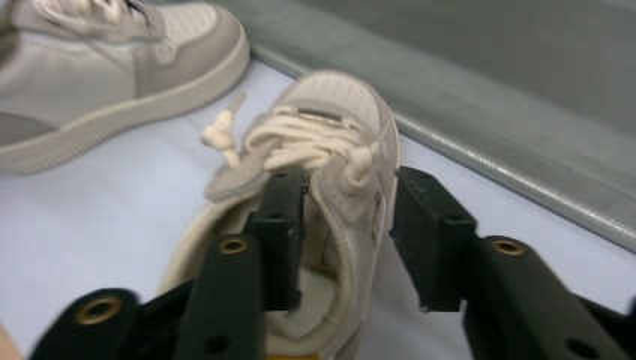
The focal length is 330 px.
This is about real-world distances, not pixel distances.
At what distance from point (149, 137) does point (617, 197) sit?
0.253 meters

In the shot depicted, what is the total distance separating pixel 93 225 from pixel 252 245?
138mm

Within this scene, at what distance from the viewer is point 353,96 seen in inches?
5.94

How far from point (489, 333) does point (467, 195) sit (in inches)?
4.51

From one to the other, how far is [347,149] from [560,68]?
206 mm

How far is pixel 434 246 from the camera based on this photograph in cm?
7.5

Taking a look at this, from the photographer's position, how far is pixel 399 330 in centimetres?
13.2

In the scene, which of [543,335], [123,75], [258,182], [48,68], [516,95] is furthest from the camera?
[516,95]

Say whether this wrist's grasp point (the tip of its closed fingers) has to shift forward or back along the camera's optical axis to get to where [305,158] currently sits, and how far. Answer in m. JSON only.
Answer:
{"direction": "back", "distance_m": 0.022}

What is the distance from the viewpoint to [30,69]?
5.75 inches

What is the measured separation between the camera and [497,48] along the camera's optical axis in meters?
0.227

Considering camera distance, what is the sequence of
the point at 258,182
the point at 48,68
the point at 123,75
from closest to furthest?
the point at 258,182 < the point at 48,68 < the point at 123,75

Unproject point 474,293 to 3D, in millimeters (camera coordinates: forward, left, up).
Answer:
(69, -34, -24)

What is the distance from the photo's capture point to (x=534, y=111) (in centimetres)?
19.3

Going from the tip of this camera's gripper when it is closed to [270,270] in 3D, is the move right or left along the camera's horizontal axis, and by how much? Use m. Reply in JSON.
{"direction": "left", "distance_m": 0.019}

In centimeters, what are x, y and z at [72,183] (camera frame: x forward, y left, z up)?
(17.8, 13.4, -0.2)

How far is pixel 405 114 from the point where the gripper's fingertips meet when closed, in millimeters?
102

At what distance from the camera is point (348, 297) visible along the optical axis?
81 millimetres

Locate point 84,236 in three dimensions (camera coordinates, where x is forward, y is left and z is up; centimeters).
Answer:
(16.0, 11.5, -2.8)

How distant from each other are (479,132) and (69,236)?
22.3cm

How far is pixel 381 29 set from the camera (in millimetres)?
244

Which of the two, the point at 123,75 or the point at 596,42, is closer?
the point at 123,75

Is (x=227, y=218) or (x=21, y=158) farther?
(x=21, y=158)

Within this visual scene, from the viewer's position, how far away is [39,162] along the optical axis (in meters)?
0.178

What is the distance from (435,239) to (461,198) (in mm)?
103

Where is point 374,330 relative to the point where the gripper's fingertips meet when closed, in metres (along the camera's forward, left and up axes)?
(0.020, -0.014, -0.055)

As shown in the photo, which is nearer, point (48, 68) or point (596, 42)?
point (48, 68)
